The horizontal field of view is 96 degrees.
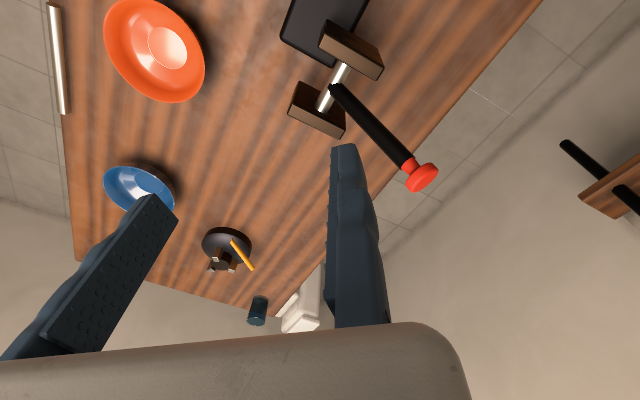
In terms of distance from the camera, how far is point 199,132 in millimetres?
660

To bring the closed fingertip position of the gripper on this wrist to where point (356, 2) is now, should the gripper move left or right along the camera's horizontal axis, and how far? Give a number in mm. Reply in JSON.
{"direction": "right", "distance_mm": 49}

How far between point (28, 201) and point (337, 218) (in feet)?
9.124

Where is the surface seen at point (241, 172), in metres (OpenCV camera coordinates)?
(-0.198, -0.069, 0.727)

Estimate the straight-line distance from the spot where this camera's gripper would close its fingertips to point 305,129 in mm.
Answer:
526

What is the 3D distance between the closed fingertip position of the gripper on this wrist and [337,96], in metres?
0.336

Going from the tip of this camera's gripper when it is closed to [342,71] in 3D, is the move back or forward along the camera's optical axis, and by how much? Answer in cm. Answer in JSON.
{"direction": "forward", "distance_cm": 29.6}

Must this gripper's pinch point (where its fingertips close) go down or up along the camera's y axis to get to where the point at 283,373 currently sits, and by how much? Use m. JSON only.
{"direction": "down", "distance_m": 0.046}

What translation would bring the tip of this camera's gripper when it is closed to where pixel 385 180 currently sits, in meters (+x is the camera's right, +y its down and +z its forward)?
(0.156, -0.033, 0.585)

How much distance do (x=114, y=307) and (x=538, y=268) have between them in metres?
1.416

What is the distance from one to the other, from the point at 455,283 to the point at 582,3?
4.248 feet

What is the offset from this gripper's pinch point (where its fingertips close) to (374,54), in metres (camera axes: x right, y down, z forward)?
(0.075, -0.205, 0.300)

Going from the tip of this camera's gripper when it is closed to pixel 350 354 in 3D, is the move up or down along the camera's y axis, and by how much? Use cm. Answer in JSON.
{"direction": "down", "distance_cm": 4.2}

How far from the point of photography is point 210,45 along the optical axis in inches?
21.25

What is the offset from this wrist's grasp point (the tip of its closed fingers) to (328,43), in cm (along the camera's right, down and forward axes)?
(0.4, -19.8, 25.7)

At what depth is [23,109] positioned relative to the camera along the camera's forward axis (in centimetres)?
154.5

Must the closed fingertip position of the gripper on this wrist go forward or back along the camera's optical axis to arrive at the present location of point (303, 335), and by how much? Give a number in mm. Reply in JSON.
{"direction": "back", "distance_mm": 79}

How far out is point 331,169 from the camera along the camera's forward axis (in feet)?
0.377

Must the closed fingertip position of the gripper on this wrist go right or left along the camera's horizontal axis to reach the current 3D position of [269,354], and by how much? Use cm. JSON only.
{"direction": "left", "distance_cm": 1.7}

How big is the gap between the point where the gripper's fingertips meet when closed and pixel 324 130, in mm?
355
